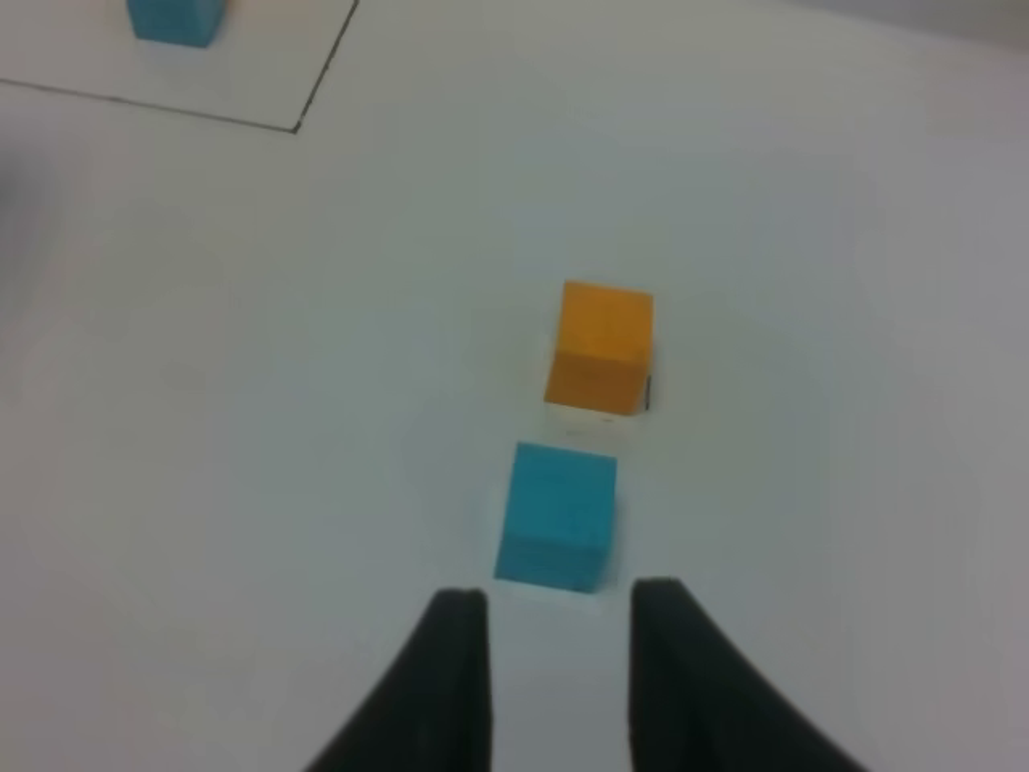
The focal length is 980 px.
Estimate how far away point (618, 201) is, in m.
0.518
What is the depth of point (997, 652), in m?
0.095
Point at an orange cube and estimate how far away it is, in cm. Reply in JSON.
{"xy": [605, 338], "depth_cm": 41.1}
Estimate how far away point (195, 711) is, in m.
0.100
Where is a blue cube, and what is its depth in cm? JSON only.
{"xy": [558, 521], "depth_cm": 35.9}
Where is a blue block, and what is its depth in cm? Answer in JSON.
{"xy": [163, 28], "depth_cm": 53.7}
